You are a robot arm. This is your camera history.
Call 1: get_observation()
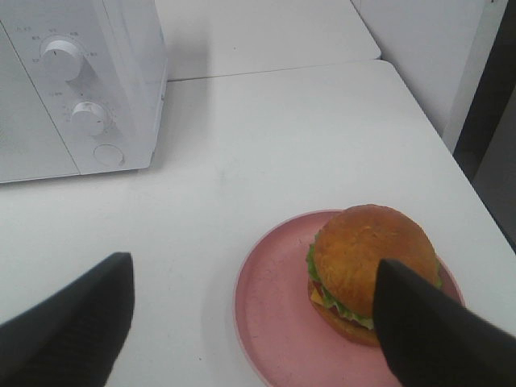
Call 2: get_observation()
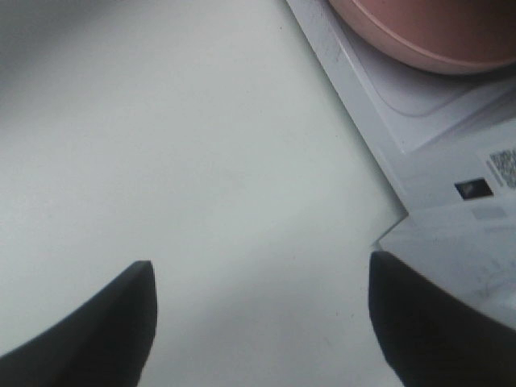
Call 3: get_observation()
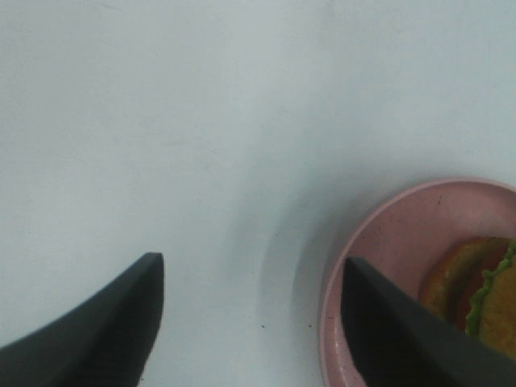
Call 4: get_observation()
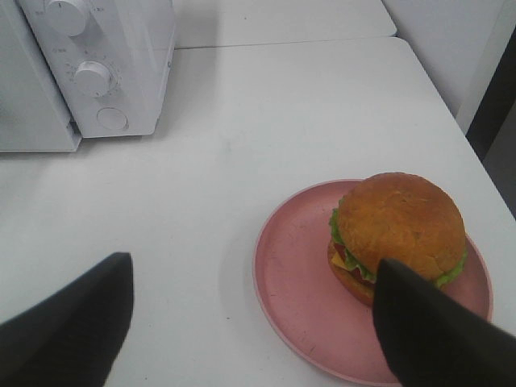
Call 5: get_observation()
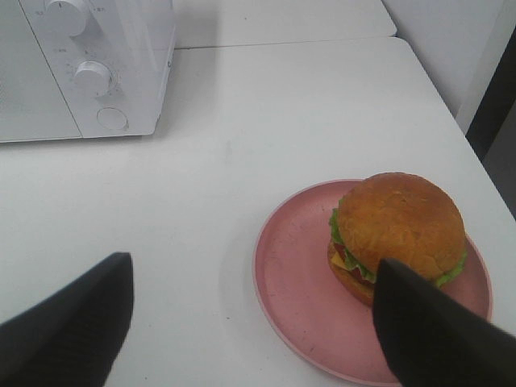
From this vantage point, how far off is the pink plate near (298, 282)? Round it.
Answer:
0.36 m
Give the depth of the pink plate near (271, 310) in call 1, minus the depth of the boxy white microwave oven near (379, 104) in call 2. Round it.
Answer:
0.13 m
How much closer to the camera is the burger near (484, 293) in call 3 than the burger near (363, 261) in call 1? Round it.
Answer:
0.09 m
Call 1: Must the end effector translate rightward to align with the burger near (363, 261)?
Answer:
Yes
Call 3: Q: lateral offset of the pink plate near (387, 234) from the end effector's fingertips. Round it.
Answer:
Right 0.08 m
